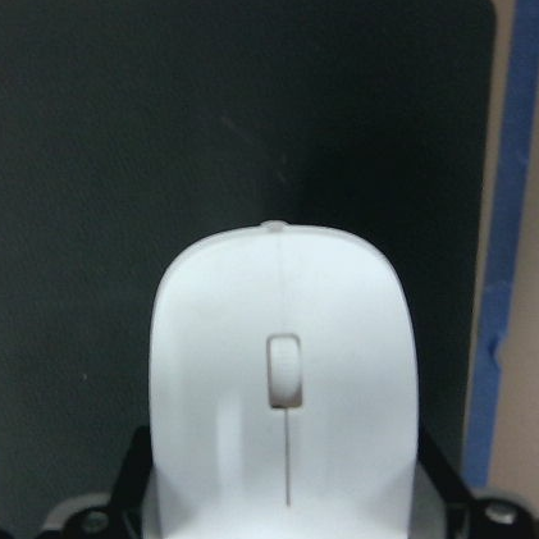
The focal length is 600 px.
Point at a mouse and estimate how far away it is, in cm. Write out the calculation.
Pixel: (284, 420)
Opposite edges: (150, 384), (416, 384)
Size in pixels = 416 − 150 = 266 px
True size ≈ 5.8 cm
Depth = focal length × true size / size in pixels = 600 × 5.8 / 266 = 13.1 cm
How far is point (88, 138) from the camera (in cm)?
18.3
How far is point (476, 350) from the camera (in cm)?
20.3
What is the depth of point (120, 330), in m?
0.197
